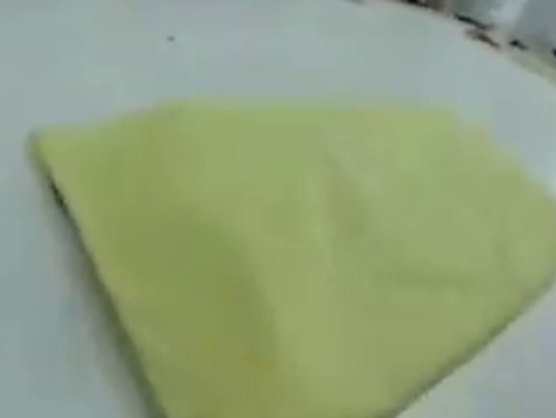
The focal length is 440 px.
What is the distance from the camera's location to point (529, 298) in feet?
0.788

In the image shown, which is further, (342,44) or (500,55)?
(500,55)

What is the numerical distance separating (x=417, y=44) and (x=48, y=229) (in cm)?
75.9

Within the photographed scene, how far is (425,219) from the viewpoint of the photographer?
266mm

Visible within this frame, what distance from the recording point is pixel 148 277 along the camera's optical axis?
170mm

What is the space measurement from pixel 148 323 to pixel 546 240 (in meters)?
0.303

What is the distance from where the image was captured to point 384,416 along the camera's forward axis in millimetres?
152

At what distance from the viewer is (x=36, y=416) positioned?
0.118 meters

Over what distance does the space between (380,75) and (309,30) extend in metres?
0.151

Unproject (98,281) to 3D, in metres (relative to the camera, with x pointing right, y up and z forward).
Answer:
(-0.073, -0.029, 0.169)

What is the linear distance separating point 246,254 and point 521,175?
1.077 feet

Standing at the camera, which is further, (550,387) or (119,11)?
(119,11)

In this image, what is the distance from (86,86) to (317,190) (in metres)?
0.192

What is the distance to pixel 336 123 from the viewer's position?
1.093 ft

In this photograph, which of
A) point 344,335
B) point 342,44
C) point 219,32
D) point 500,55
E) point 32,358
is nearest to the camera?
point 32,358

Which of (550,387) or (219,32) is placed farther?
(219,32)

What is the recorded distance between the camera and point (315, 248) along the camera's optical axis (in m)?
0.211

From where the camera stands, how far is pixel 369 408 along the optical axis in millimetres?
151

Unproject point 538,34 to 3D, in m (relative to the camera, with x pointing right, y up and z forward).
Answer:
(3.020, 2.107, 4.208)

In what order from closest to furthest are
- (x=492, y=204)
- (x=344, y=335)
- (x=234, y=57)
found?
(x=344, y=335), (x=492, y=204), (x=234, y=57)

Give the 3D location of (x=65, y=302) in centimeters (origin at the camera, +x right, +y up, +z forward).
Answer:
(-8.3, -3.5, 15.7)

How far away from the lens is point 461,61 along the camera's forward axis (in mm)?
791

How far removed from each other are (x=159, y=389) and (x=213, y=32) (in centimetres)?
43.3
